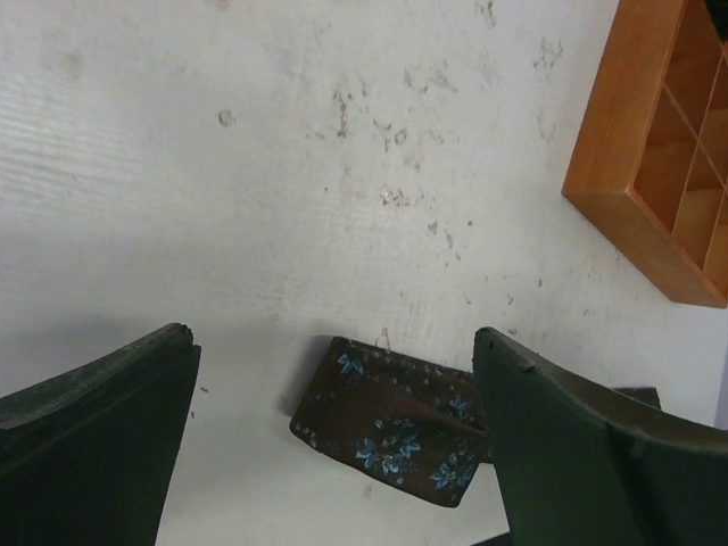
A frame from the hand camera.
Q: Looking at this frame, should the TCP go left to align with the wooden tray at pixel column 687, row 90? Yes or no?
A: no
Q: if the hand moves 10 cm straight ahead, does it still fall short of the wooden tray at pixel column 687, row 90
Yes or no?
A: yes
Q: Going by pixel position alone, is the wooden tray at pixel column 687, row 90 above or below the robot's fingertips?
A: above
